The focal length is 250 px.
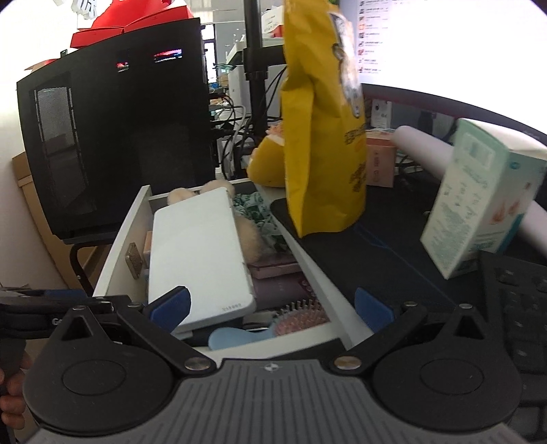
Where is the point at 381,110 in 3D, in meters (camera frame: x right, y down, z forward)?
(0.305, -0.335, 0.613)

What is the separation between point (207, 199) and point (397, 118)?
0.534m

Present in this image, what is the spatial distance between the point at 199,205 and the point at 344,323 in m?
0.233

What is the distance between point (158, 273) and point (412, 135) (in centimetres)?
30.7

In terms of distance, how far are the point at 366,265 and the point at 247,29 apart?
0.447 metres

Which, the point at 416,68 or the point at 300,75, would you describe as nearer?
the point at 300,75

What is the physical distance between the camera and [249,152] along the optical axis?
0.453 m

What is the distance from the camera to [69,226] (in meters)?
0.439

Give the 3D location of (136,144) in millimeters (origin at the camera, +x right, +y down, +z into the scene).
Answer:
(-251, -160, 406)

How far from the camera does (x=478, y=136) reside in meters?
0.106

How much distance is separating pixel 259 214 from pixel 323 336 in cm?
23.8

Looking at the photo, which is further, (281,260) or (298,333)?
(281,260)

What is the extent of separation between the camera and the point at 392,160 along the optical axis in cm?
26.9

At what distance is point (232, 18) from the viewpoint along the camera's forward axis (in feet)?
10.400

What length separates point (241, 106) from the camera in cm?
49.3

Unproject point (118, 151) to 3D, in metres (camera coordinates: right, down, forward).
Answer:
(-0.290, -0.148, 0.402)

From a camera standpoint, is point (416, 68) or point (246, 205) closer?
point (416, 68)

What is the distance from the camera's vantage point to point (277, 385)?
4.7 cm

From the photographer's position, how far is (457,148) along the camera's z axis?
127mm

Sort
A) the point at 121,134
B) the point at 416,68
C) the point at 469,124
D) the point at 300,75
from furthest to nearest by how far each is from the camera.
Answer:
the point at 121,134, the point at 416,68, the point at 300,75, the point at 469,124

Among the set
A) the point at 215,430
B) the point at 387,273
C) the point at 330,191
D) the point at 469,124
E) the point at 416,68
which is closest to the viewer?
the point at 215,430

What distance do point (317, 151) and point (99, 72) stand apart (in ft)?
1.407

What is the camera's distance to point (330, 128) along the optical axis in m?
0.170
